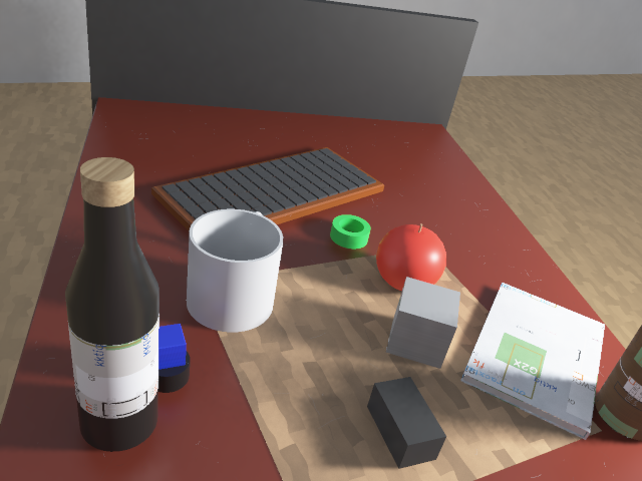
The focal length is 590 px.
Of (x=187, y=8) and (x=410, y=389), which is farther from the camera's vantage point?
(x=187, y=8)

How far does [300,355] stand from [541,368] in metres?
0.244

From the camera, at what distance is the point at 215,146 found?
896mm

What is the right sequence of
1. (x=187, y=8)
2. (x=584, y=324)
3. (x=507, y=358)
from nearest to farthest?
(x=507, y=358), (x=584, y=324), (x=187, y=8)

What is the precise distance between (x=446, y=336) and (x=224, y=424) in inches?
8.73

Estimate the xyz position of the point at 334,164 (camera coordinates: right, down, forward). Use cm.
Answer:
(2.0, -11.3, 87.4)

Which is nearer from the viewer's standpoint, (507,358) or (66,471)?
(66,471)

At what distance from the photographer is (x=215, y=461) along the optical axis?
1.507 feet

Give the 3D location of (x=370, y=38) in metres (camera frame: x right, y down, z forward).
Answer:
(0.085, -0.345, 1.001)

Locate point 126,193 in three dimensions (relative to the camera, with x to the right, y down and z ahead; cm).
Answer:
(-11.5, -2.8, 34.8)

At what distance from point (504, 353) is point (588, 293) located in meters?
1.436

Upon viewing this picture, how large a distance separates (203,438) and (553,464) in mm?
301

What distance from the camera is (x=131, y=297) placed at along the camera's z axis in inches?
14.89

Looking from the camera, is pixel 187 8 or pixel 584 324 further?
pixel 187 8

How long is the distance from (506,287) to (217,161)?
1.443ft

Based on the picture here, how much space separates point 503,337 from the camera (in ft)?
2.038

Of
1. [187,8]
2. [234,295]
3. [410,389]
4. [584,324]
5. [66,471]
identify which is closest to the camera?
[66,471]

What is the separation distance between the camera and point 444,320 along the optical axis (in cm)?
55.7

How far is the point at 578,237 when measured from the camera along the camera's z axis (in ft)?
7.074

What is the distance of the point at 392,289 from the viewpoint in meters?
0.676

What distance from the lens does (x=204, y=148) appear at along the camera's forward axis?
34.84 inches

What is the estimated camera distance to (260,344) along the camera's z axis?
1.870ft

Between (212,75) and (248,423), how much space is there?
668mm
